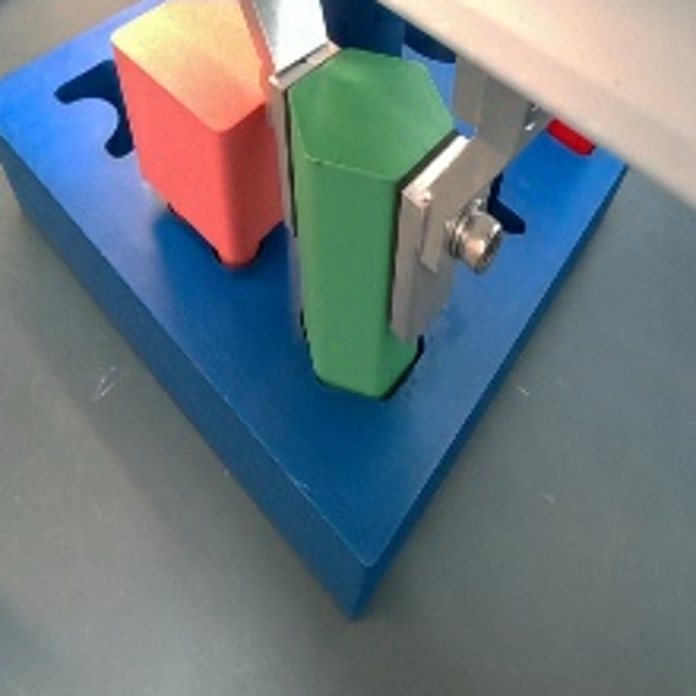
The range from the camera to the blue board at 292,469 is 0.150 m.
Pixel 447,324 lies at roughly 0.182 m from the camera.
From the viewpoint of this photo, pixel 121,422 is 0.205 m away.
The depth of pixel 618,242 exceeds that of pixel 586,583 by 0.086 m.
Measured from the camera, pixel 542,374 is 0.233 m away.
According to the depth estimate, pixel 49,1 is 0.337 m from the camera.
